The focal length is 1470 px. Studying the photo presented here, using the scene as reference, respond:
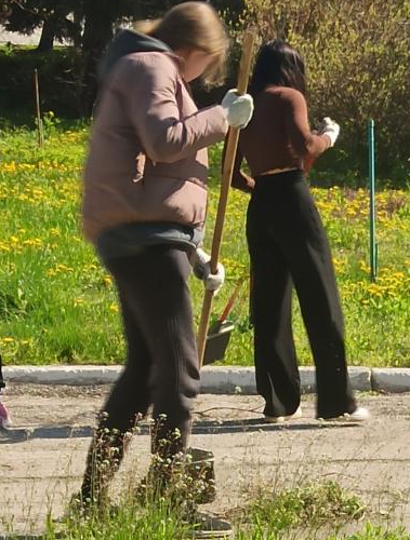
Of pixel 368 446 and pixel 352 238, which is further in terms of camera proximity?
pixel 352 238

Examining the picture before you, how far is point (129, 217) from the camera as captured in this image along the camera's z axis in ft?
17.3

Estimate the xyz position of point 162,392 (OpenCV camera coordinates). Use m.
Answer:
(-0.15, 0.45, 5.37)

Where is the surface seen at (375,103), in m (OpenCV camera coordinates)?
(2.27, -2.22, 19.59)

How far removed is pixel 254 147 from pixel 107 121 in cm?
248

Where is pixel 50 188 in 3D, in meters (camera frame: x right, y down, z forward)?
(-1.74, -0.92, 16.74)

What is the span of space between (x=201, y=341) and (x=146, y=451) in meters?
0.69

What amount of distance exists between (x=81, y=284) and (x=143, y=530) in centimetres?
620

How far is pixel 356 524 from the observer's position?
18.9ft

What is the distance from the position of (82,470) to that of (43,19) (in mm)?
25104

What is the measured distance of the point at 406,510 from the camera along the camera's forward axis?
6.08m

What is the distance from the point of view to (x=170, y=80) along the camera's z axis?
5.19 meters

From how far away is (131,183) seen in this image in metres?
5.24

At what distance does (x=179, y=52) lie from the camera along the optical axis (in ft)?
17.6

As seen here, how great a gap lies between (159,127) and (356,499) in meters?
1.84

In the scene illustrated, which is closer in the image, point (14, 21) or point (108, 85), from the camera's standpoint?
point (108, 85)

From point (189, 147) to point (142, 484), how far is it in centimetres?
120

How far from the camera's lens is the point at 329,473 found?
6697 mm

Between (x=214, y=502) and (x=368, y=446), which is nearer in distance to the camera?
(x=214, y=502)

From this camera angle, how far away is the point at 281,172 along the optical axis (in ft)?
25.1

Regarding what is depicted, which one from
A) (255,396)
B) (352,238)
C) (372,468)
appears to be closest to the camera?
(372,468)

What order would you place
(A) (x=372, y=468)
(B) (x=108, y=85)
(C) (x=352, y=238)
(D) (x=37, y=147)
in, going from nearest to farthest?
(B) (x=108, y=85), (A) (x=372, y=468), (C) (x=352, y=238), (D) (x=37, y=147)

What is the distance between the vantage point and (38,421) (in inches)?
314
